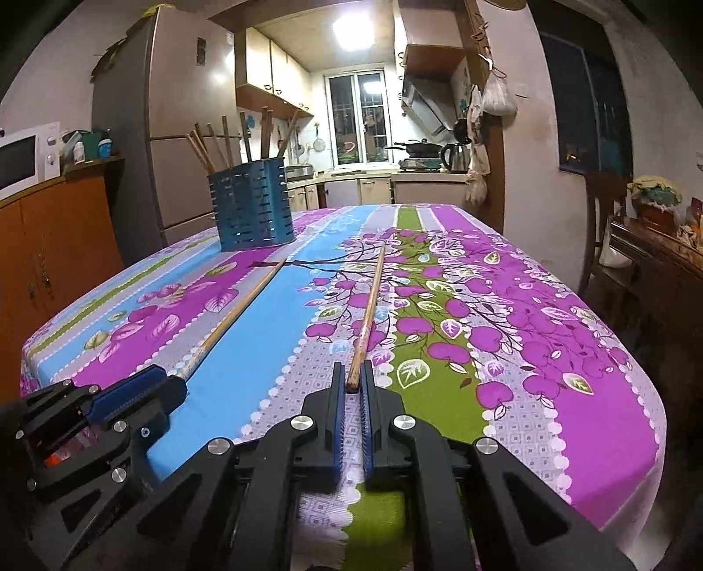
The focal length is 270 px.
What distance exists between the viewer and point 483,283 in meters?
0.21

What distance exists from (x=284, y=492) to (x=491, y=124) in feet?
4.95

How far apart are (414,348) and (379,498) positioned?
89 mm

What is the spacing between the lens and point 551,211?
3.625 feet

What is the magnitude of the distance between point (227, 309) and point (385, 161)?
3.53m

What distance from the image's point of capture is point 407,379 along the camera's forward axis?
128 millimetres

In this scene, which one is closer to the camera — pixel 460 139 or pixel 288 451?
pixel 288 451

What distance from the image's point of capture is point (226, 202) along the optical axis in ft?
1.29

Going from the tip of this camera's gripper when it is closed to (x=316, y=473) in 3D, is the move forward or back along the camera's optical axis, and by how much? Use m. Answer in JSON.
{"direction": "back", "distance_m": 0.063}

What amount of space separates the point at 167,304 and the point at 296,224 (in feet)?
1.18

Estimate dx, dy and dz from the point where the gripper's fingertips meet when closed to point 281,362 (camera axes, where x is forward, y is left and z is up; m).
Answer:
(0.022, 0.041, 0.000)

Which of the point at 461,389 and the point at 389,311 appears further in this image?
the point at 389,311

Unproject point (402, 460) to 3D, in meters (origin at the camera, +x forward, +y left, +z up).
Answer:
(0.068, -0.015, -0.047)

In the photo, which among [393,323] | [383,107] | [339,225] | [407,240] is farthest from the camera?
[383,107]

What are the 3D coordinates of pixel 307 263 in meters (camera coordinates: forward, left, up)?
(0.308, 0.049, 0.041)

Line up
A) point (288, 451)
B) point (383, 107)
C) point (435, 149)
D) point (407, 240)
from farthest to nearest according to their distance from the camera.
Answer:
1. point (383, 107)
2. point (435, 149)
3. point (407, 240)
4. point (288, 451)

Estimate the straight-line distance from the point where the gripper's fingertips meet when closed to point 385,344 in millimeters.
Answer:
34

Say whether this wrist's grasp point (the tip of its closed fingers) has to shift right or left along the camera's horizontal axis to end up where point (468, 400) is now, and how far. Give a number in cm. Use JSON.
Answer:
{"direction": "right", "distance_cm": 5.3}

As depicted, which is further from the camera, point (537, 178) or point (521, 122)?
point (537, 178)

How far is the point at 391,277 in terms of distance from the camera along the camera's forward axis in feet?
0.78

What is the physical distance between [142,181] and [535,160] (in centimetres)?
176.6

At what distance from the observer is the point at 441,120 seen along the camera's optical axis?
1.71 meters

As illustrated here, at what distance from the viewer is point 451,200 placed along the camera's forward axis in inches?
57.04

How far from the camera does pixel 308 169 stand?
292.7 centimetres

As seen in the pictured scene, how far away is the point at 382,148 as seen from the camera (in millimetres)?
3134

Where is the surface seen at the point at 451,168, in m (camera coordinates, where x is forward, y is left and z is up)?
(1.492, -0.647, 0.837)

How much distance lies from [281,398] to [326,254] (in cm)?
23.2
